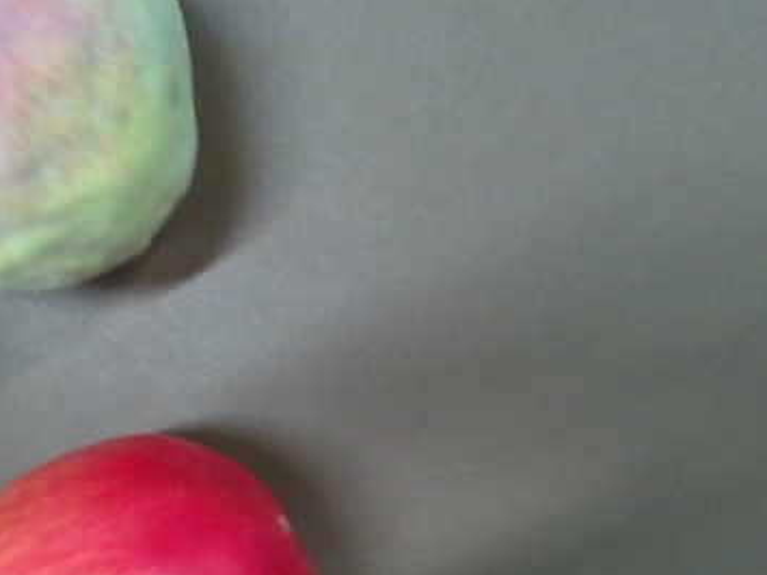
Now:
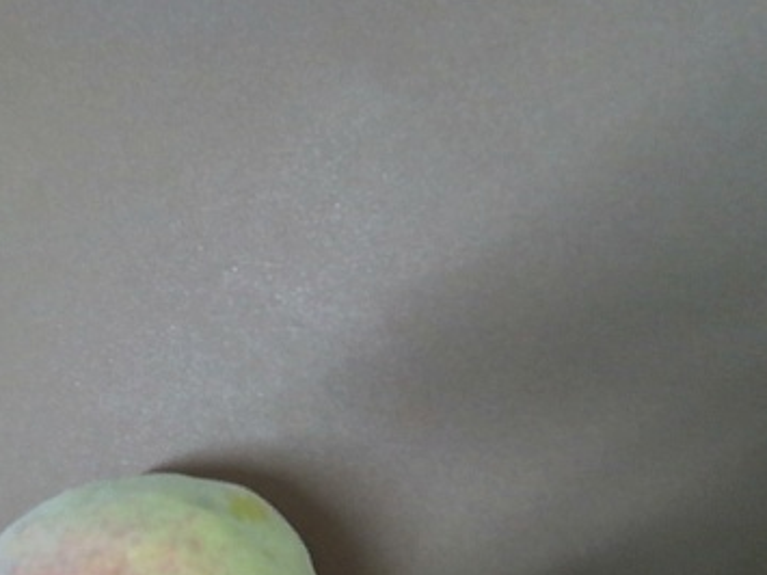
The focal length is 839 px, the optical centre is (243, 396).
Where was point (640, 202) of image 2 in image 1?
out of view
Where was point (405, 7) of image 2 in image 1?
out of view
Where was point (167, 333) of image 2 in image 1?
out of view
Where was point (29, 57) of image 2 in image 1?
out of view
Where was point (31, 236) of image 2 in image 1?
out of view
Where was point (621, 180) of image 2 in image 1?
out of view
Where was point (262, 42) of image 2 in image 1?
out of view
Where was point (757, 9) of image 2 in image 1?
out of view
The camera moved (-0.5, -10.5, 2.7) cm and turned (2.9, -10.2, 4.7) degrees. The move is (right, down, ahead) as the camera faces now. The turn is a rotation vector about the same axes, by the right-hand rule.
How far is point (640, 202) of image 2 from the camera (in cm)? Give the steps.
Match in image 1: out of view, so can't triangulate
Depth ≈ 15.2 cm
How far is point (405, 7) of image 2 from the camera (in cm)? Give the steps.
Match in image 1: out of view, so can't triangulate
Depth ≈ 16.3 cm
